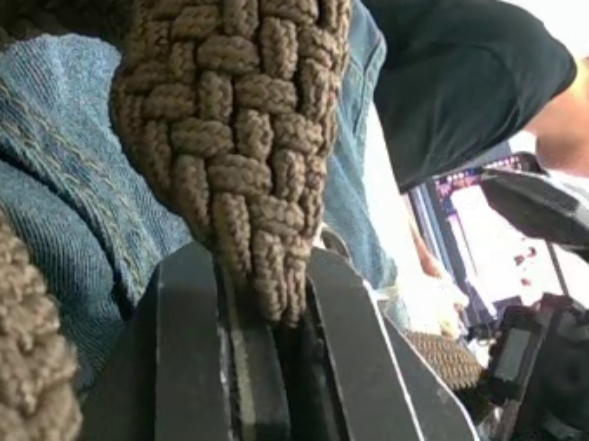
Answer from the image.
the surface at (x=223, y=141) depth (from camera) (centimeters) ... 6.8
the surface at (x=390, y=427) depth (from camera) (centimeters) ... 6.2
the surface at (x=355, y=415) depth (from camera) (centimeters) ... 6.1
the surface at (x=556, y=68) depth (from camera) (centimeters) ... 102.6
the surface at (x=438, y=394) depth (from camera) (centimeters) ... 6.7
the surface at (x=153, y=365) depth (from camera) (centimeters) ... 6.3
